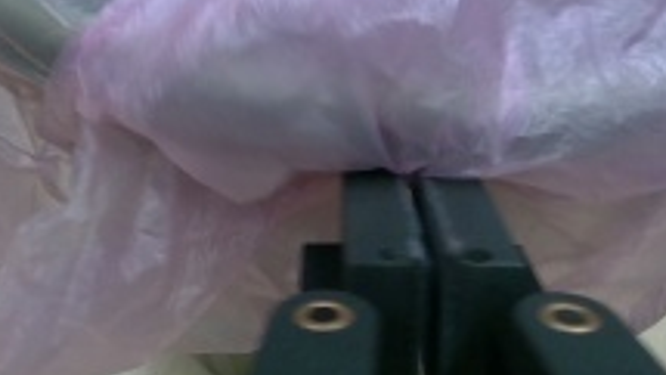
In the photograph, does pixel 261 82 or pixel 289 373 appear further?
pixel 261 82

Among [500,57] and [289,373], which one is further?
[500,57]

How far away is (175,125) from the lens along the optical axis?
0.295 ft

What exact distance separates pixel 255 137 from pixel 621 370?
0.174 feet

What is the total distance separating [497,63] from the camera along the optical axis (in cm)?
9.2

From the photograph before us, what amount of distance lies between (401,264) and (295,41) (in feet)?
0.110

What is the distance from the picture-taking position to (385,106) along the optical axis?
9.1cm

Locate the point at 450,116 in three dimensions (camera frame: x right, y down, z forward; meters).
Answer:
(0.016, -0.010, 0.090)

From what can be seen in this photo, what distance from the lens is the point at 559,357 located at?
0.205 feet

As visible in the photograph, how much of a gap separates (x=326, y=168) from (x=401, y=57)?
19 mm

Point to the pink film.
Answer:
(308, 82)

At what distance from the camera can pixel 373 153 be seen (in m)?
0.094

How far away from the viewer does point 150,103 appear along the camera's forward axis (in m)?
0.088

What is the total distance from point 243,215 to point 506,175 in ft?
0.135

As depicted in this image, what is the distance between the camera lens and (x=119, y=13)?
8.9 cm

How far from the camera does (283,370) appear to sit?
0.200 ft

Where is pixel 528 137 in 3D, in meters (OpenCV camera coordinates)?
(0.026, -0.007, 0.090)
